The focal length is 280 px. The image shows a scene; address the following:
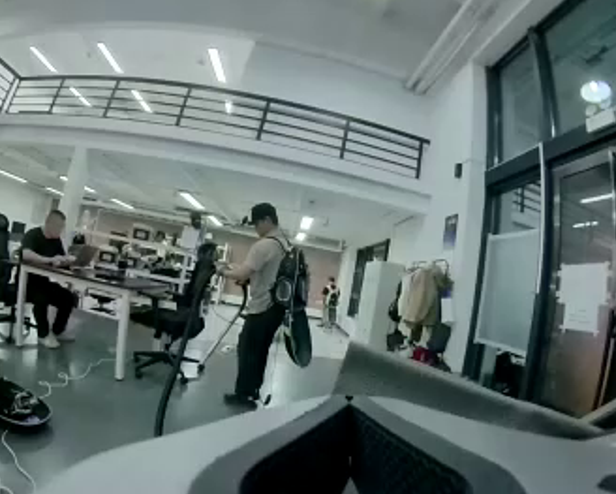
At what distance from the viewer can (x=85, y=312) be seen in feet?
11.406

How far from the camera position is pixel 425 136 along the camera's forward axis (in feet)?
14.562

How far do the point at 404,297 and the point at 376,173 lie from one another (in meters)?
1.833

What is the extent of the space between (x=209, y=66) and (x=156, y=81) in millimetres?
1859

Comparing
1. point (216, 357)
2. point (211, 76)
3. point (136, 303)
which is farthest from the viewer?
point (211, 76)

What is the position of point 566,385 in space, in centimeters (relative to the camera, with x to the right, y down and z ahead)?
(201.0, 110.1, 153.2)

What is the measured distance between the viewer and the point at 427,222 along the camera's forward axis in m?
3.989

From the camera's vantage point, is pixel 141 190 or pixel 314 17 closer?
pixel 314 17

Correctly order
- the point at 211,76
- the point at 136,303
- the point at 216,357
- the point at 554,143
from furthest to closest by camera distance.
the point at 211,76, the point at 136,303, the point at 216,357, the point at 554,143

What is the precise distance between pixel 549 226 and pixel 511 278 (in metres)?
0.701

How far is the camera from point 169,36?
15.470 ft

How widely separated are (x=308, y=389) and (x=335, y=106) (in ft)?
13.541

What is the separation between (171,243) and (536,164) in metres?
4.603

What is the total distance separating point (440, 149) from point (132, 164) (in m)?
5.134

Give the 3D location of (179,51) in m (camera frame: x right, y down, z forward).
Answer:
(-2.800, -4.117, 5.156)

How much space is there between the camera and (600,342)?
4.402 feet

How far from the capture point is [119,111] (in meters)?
4.058

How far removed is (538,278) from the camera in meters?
2.029

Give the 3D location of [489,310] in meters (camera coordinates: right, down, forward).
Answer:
(2.022, 0.716, 2.724)

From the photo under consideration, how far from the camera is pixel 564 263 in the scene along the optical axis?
1.821 meters

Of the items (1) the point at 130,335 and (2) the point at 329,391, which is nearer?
(2) the point at 329,391

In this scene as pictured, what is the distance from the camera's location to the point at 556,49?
2.107 metres

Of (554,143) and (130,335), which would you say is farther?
(130,335)
